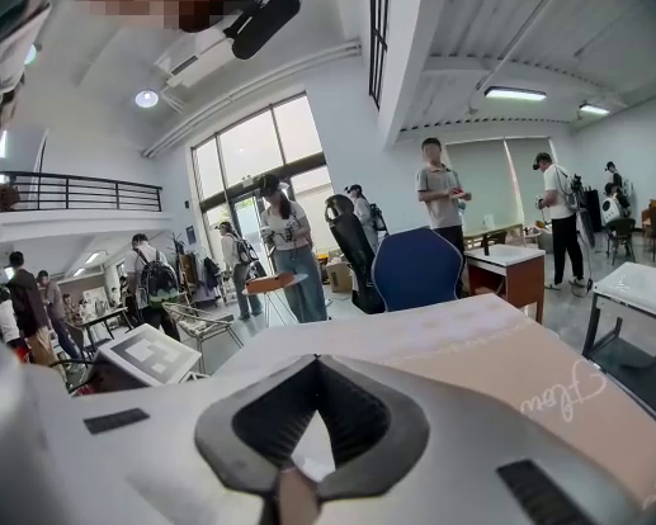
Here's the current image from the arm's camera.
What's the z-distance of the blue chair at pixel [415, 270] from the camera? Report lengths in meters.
0.91
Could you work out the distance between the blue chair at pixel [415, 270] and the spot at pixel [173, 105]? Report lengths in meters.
5.83
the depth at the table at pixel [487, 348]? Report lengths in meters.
0.24
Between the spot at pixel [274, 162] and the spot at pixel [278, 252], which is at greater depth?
spot at pixel [274, 162]
